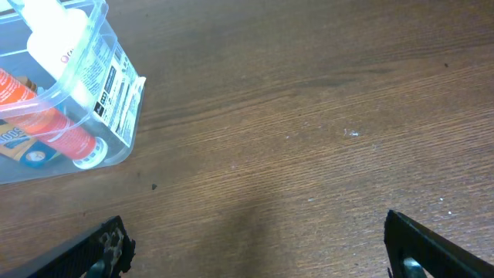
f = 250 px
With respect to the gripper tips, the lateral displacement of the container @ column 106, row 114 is five inches left.
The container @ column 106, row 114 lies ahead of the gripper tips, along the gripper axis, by five inches.
